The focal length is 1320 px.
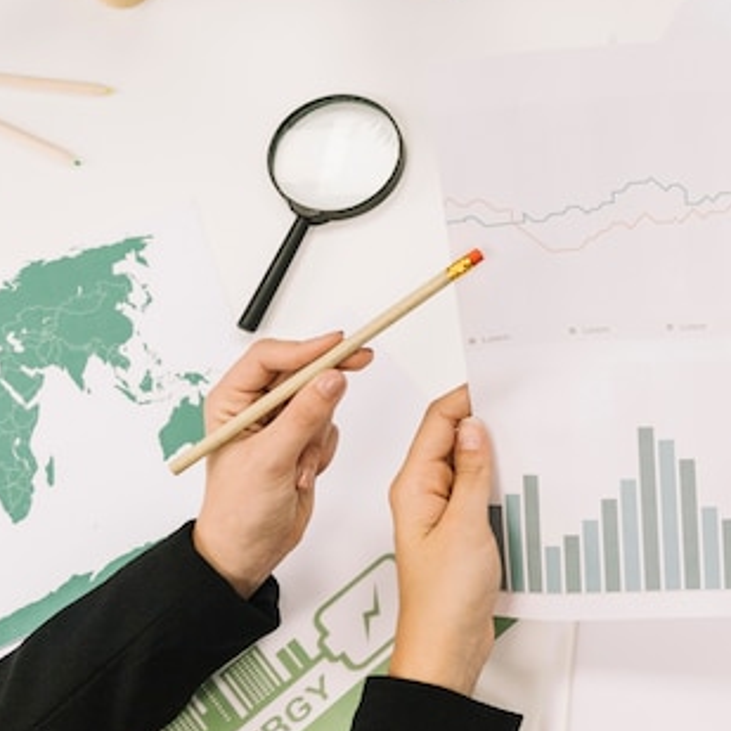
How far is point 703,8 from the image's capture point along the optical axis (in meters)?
1.09

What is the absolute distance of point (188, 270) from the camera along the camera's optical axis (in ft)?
3.70

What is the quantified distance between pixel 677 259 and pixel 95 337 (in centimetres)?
49

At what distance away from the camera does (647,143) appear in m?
0.96

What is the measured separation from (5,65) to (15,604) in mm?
480

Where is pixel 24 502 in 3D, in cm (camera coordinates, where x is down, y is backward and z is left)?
(11, -111, 28)

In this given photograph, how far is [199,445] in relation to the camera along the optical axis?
38.1 inches

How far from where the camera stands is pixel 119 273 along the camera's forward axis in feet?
3.74

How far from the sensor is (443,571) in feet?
3.10

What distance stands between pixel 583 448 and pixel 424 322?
18cm

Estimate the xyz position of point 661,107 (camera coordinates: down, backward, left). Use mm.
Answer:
(-191, -955, -219)

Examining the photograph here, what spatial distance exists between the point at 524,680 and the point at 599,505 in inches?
5.8

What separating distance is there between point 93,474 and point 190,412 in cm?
9

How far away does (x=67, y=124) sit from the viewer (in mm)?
1181

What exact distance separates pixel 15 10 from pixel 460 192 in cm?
50

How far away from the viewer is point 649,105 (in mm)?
957

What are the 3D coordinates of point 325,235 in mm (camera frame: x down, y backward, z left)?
(-110, -1107, 33)

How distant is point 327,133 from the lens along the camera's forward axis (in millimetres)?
1125
